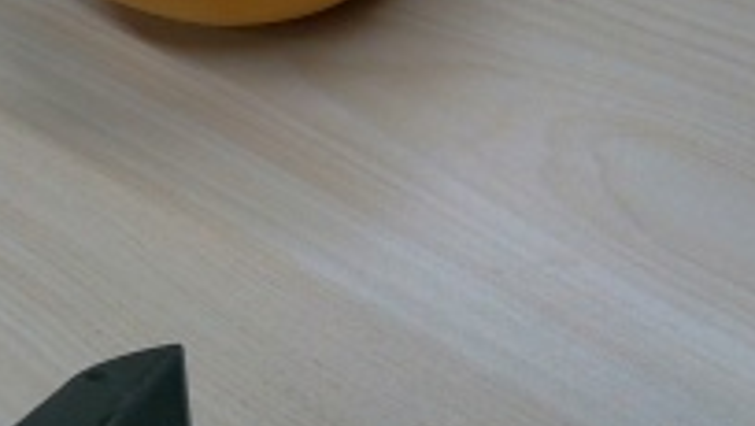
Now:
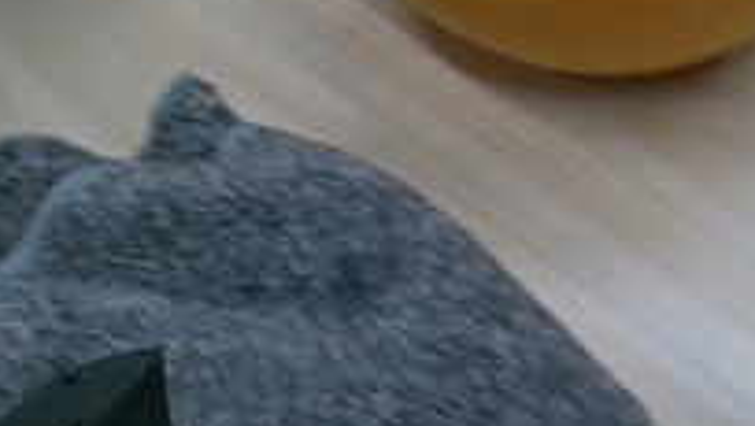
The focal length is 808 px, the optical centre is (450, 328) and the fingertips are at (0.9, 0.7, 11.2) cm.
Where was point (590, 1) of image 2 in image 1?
out of view
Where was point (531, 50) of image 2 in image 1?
[174, 6]
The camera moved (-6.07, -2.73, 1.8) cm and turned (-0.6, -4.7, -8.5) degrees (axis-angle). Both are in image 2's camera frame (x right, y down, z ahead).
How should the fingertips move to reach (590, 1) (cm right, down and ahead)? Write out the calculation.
Match in image 1: out of view, so can't triangulate
Estimated depth ≈ 17.5 cm
Right of the camera = (x − centre x) × depth / focal length = (590 − 450) × 17.5 / 808 = 3.0 cm
Down from the camera = (y − centre y) × depth / focal length = (1 − 328) × 17.5 / 808 = -7.1 cm
From the fingertips = (right, down, depth) − fingertips = (3.0, -7.1, 17.5) − (0.9, 0.7, 11.2) = (2.1, -7.8, 6.3) cm
Is that point where the fingertips would close? no
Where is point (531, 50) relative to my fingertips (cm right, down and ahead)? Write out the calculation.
Match in image 1: (174, 6)
Lens distortion: small
With the camera's turn undone = (174, 6) rotated by (0.6, 4.7, 8.5) degrees = (295, -29)
Disparity in x = 295 − 531 = -236 px
Pixels from centre = 295 − 450 = -155 px
Depth = (focal length × move right − pixels from centre × move ahead) / disparity = (808 × (-6.07) − (-155) × 1.8) / (-236) = (-4904.56 − (-279)) / (-236) = -4625.56 / (-236) = 19.6 cm
Right of the camera = (x − centre x) × depth / focal length = (531 − 450) × 19.6 / 808 = 2.0 cm
Down from the camera = (y − centre y) × depth / focal length = (50 − 328) × 19.6 / 808 = -6.7 cm
From the fingertips = (right, down, depth) − fingertips = (2.0, -6.7, 19.6) − (0.9, 0.7, 11.2) = (1.1, -7.4, 8.4) cm
Is that point where the fingertips would close? no
